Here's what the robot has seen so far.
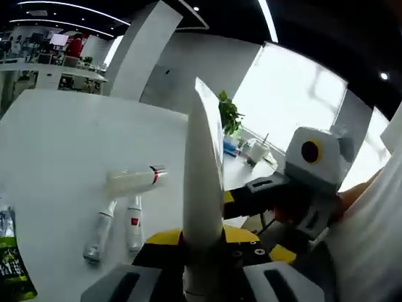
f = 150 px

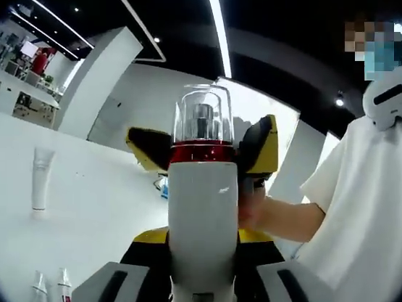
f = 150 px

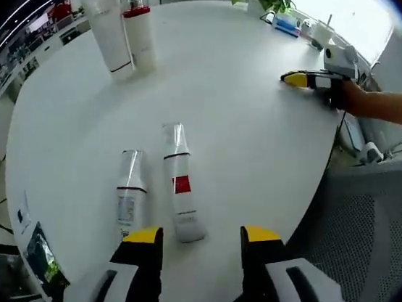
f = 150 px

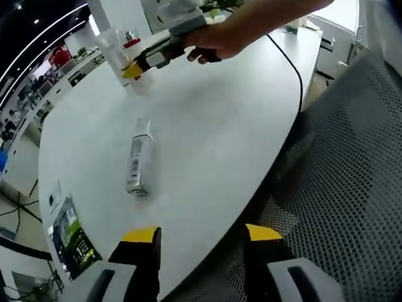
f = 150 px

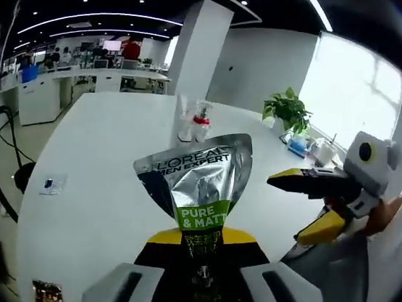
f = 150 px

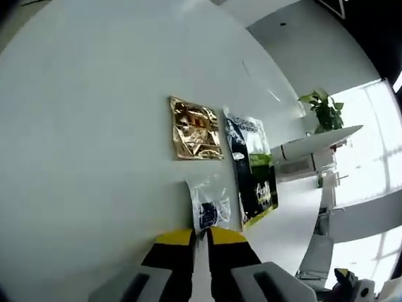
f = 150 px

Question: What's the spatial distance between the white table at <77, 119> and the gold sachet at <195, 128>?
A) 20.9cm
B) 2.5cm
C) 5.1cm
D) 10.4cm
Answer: D)

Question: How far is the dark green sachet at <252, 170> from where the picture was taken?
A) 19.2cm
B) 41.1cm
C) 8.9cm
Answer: A)

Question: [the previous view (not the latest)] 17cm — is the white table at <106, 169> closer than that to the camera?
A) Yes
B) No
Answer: B)

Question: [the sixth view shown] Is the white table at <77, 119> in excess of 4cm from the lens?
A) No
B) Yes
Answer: B)

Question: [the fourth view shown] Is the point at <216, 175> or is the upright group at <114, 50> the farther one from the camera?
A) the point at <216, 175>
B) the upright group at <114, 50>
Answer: B)

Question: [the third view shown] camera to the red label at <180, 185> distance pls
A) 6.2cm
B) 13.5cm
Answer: B)

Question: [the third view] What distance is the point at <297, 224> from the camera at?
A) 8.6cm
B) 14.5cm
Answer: B)

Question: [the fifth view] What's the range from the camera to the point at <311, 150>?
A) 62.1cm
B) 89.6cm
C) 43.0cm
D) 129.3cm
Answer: B)

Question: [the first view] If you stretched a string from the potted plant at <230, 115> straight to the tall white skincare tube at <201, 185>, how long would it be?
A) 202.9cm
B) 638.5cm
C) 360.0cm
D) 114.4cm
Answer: D)

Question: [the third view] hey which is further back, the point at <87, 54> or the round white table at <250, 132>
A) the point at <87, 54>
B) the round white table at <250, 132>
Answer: A)

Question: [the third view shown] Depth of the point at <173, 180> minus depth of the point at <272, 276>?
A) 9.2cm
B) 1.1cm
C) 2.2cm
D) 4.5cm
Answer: A)

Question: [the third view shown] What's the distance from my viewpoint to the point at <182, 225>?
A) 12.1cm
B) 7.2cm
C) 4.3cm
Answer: A)

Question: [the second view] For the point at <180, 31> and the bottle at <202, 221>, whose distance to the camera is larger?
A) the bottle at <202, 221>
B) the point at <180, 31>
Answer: B)

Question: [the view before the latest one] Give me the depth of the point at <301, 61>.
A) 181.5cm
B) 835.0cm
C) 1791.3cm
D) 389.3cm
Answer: A)

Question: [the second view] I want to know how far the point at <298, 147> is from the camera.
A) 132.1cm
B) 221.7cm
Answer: B)

